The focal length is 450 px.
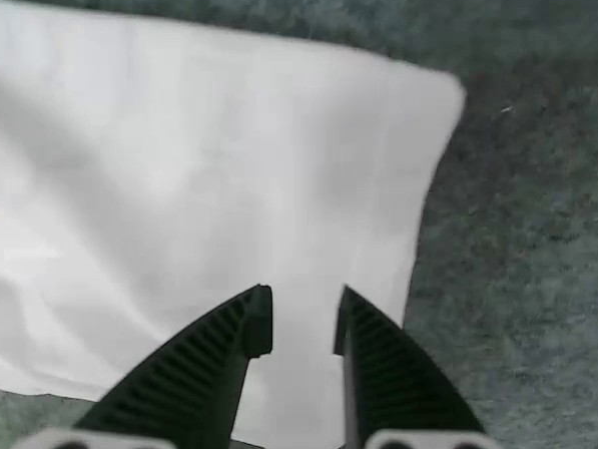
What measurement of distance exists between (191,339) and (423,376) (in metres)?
0.052

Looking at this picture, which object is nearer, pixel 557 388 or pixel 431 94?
pixel 431 94

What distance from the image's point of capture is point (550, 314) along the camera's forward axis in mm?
179

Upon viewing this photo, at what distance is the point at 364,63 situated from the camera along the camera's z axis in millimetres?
152

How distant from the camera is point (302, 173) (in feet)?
0.530

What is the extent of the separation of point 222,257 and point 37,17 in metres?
0.100

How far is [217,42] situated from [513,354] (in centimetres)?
16.4

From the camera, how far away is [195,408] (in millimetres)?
86

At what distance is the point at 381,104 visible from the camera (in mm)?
156

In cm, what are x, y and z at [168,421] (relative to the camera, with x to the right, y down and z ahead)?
(-2.4, 3.6, 8.2)

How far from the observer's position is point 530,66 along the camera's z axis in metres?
0.153

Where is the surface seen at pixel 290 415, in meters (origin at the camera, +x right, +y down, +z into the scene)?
(-0.003, 0.080, 0.191)

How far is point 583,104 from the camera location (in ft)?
0.514

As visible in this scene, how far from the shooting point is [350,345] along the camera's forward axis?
10.5 cm

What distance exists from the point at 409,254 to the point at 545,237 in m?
0.051

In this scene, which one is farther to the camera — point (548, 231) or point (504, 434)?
point (504, 434)
